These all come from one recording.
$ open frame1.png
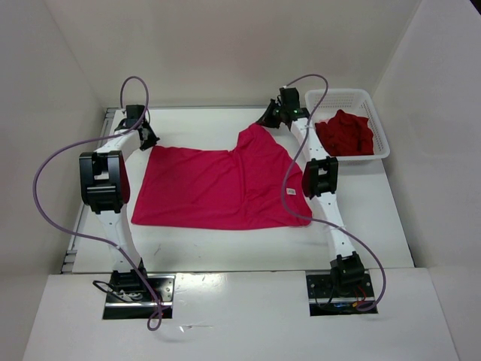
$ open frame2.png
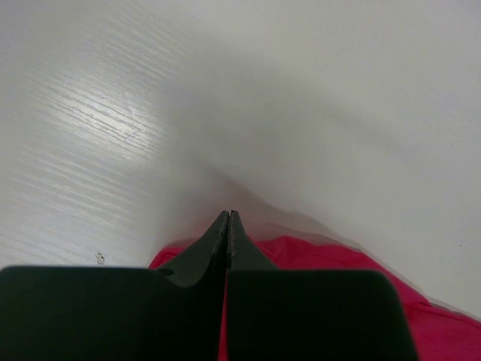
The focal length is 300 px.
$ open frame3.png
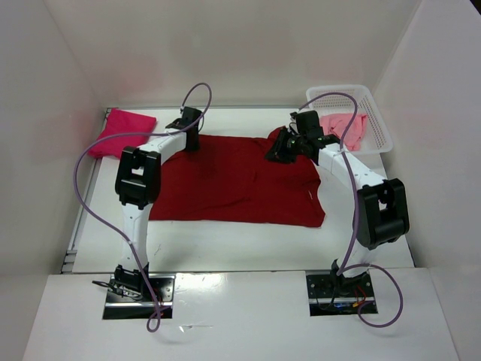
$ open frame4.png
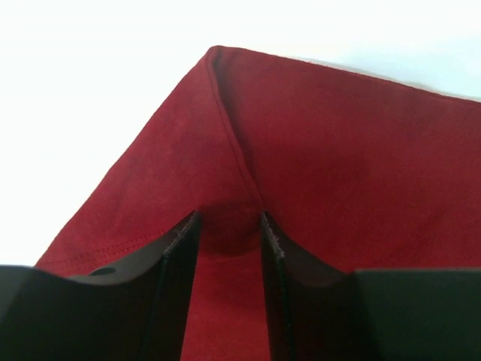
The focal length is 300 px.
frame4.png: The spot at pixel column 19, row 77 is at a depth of 15.5 cm.
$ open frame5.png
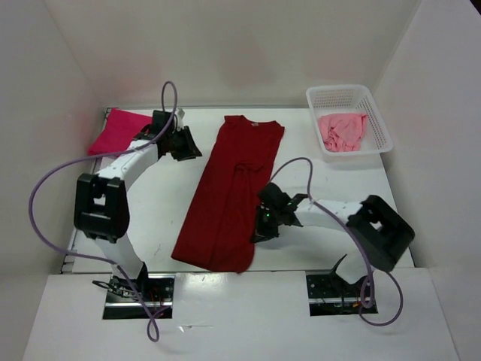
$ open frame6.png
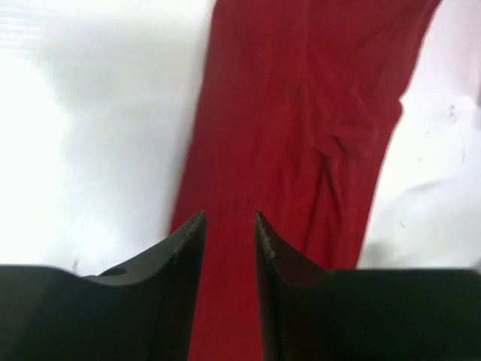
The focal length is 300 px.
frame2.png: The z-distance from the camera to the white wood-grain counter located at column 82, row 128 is 16.1 cm.
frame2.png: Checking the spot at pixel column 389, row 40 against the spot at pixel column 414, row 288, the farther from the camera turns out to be the spot at pixel column 414, row 288.
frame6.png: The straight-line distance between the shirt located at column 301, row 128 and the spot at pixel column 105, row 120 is 16.9 cm.
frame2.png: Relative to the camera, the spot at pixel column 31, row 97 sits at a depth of 15.3 cm.
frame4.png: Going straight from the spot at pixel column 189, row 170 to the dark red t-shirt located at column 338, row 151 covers 7.4 cm.
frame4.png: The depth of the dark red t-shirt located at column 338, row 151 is 14.2 cm.
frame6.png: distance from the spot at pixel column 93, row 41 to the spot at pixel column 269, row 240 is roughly 17.6 cm
